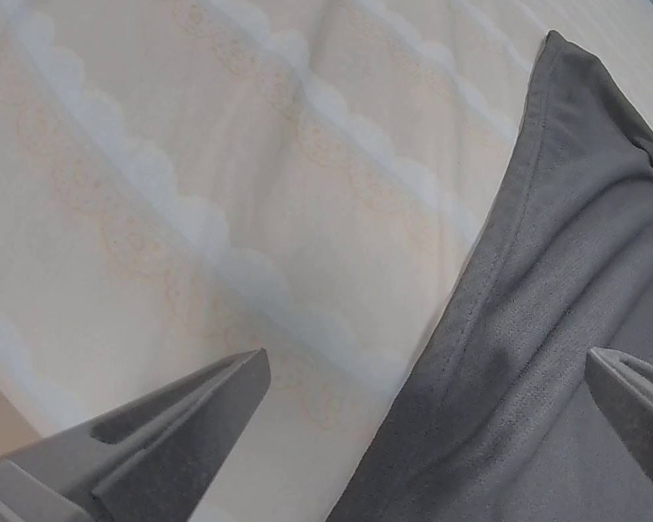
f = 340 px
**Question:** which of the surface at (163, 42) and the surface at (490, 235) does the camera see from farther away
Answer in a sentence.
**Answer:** The surface at (490, 235) is further away.

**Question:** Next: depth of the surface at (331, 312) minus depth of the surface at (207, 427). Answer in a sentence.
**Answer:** The surface at (331, 312) is 4.5 cm farther back.

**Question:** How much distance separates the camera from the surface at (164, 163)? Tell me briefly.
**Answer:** Roughly 11.7 cm from the viewpoint.

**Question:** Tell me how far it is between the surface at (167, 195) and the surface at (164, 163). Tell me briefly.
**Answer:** ~1.2 cm

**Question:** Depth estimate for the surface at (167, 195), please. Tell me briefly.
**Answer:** Close to 11.6 cm.

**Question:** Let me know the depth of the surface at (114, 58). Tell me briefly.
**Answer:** Approximately 11.7 cm.

